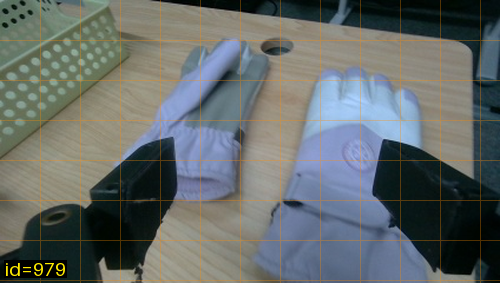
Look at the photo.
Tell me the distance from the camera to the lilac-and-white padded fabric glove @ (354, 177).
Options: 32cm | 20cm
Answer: 20cm
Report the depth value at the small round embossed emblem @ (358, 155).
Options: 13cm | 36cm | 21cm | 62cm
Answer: 21cm
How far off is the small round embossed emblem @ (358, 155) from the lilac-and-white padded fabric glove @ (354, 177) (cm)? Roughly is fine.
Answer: 2cm
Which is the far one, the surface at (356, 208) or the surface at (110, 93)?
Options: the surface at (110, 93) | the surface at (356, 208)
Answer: the surface at (110, 93)
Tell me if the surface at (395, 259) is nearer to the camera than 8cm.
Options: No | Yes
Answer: No
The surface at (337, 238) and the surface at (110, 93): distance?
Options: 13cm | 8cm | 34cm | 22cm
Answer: 34cm
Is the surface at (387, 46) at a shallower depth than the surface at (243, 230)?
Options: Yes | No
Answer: No
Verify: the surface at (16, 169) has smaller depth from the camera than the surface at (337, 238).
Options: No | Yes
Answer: No
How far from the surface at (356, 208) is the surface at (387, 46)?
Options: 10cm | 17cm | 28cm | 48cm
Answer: 28cm
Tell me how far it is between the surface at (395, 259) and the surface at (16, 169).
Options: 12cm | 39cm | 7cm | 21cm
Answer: 39cm
